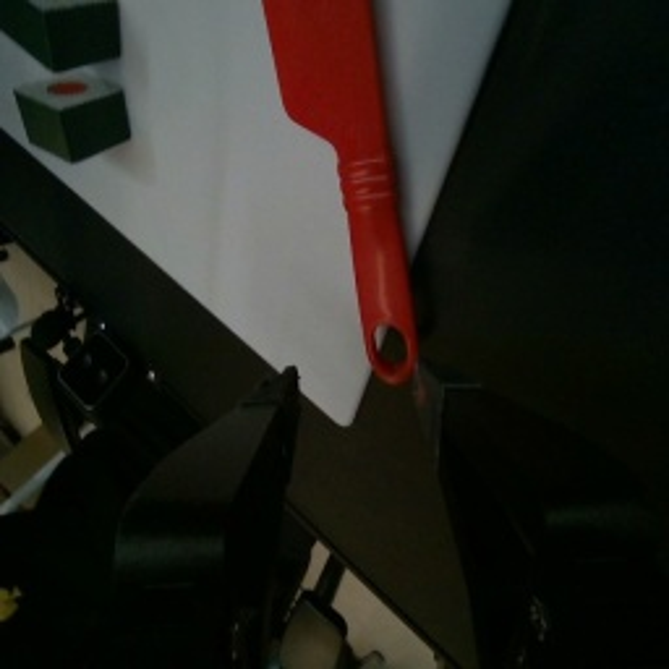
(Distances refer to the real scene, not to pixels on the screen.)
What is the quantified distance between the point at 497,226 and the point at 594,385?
6.2 cm

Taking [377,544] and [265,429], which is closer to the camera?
[265,429]

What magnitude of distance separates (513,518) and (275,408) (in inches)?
2.40

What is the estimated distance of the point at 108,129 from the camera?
0.234 metres

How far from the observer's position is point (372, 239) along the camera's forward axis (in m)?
0.175

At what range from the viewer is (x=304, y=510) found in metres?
0.327

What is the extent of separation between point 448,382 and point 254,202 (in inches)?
5.61

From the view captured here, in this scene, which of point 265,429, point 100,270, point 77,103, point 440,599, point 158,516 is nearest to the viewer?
point 158,516

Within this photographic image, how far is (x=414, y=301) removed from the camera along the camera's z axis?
0.634 feet

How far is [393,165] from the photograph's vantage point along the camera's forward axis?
0.554 ft

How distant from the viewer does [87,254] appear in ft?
1.132

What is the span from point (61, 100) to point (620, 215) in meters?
0.257

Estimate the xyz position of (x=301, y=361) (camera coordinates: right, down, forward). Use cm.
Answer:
(-2.0, 0.8, 25.3)

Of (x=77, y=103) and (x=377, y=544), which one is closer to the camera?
(x=77, y=103)

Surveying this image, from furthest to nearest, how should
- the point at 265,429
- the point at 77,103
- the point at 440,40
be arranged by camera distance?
the point at 77,103 > the point at 440,40 > the point at 265,429

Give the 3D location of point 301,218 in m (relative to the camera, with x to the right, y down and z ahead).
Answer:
(-0.017, -0.048, 0.207)

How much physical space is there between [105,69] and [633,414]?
29.8 centimetres

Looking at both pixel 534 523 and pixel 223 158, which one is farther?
pixel 223 158

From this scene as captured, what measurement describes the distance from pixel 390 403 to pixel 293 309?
0.068m

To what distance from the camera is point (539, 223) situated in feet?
0.495

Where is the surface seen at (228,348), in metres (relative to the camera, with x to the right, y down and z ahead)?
(-0.075, 0.003, 0.290)

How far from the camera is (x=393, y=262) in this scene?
176 mm

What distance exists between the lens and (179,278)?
287mm
